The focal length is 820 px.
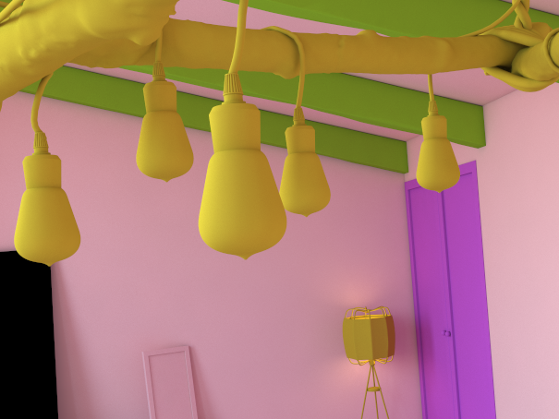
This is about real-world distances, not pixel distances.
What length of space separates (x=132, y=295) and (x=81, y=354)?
0.65m

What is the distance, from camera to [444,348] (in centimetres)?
677

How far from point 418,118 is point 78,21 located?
4707 millimetres

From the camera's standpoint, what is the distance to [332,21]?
3731 mm

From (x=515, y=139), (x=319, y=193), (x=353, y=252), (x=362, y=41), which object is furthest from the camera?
(x=353, y=252)

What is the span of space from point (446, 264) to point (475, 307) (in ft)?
1.92

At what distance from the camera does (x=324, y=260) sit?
24.1 ft

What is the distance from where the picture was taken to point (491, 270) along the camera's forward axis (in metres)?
5.71

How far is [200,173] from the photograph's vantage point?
7.23 metres

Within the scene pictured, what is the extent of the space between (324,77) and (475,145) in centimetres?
118

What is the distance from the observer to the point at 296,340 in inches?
286

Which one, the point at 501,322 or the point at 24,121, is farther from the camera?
the point at 24,121

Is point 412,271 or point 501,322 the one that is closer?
point 501,322

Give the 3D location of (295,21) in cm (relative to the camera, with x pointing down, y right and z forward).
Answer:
(-106, 9, 468)

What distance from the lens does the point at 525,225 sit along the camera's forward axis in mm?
5146

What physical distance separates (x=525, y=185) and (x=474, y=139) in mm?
669

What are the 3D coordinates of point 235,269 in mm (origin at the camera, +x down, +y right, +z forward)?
(534, -388, 7220)

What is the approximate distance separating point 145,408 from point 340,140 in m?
2.88

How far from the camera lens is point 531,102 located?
497cm

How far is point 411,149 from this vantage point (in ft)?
23.8

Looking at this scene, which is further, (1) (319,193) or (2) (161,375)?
(2) (161,375)

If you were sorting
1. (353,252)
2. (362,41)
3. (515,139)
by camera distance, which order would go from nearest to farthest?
(362,41)
(515,139)
(353,252)

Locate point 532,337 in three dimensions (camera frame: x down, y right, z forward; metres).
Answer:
(0.82, 1.61, 5.13)
